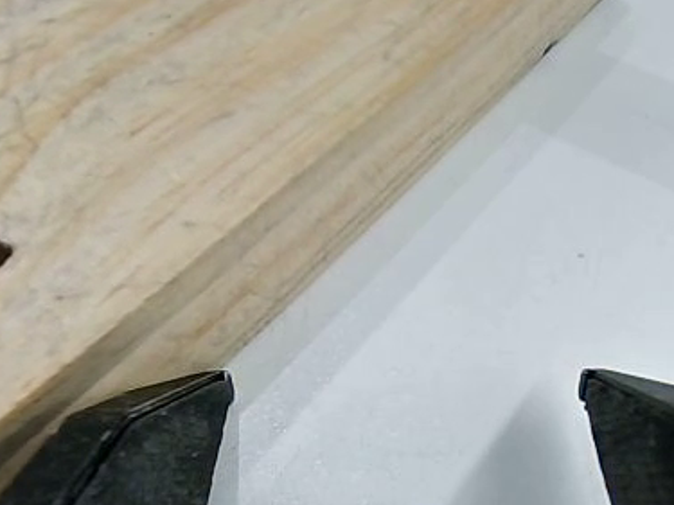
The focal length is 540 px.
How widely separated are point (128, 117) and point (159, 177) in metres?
0.014

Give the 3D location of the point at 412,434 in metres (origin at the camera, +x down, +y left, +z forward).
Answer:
(0.036, -0.015, 0.103)

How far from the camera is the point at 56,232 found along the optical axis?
88 millimetres

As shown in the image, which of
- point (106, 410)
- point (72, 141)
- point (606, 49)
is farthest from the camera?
point (606, 49)

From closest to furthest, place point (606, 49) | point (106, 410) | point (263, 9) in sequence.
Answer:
point (106, 410), point (263, 9), point (606, 49)

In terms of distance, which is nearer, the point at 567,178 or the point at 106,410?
the point at 106,410

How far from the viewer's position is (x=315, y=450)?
0.337ft

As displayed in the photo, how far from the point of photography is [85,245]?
88 millimetres

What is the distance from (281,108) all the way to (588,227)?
0.079 meters

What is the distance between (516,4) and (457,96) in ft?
0.086

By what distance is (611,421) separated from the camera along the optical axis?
0.079 m

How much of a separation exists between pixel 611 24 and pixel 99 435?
18.8cm

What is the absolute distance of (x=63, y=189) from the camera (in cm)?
9.3

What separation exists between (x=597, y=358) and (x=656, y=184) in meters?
0.057

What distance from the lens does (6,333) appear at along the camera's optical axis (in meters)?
0.079

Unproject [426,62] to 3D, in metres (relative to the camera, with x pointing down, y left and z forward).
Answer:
(-0.039, -0.019, 0.120)

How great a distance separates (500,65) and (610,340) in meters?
0.078

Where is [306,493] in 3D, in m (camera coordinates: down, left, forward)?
(0.045, 0.006, 0.098)

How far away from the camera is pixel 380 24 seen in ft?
0.413

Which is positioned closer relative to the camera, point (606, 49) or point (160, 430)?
point (160, 430)

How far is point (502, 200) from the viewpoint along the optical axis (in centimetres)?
14.0

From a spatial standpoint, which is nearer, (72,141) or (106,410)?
(106,410)

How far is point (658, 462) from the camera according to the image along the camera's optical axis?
0.214ft
